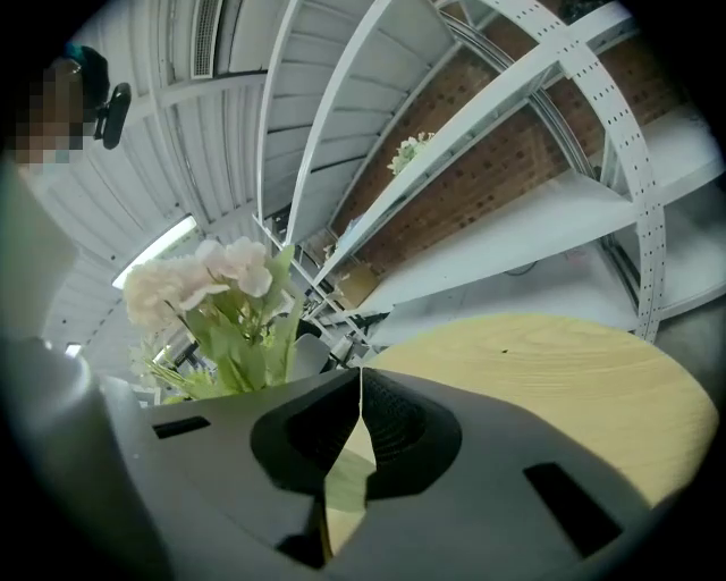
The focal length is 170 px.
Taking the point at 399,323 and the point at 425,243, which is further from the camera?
the point at 399,323

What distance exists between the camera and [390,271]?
165.3 cm

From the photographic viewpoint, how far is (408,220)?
4.263 feet

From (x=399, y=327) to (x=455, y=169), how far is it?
1.300m

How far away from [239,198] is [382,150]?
2415 mm

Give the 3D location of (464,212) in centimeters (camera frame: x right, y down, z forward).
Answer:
(68.3, -50.7, 99.8)

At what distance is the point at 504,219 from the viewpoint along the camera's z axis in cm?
66.9

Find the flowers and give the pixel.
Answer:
(221,284)

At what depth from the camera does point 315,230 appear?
5.750 ft

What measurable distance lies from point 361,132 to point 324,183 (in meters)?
0.394

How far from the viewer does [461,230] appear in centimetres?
106.7

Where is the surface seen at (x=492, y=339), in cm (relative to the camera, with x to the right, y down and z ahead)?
(17.8, 7.1, 19.7)

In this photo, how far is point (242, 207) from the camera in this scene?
7.784 ft

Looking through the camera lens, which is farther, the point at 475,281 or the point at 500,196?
the point at 475,281

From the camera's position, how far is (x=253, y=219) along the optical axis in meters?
2.919

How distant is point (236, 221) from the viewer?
237.8 centimetres

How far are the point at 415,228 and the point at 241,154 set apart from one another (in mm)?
2313

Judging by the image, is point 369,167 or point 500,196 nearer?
point 500,196
